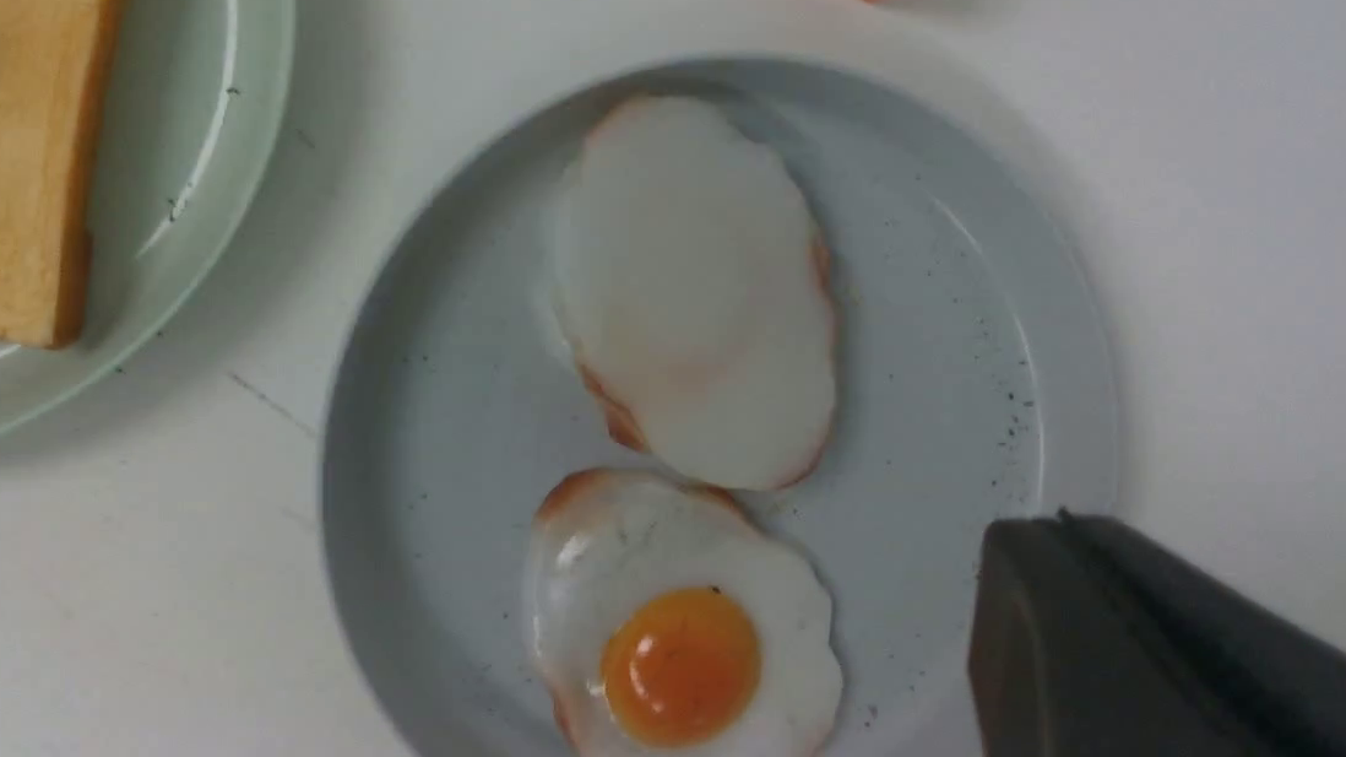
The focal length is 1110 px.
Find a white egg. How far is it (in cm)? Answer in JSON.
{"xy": [673, 617], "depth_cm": 26.1}
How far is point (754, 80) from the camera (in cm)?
25.8
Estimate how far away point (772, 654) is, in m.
0.271
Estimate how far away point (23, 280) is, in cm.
21.2
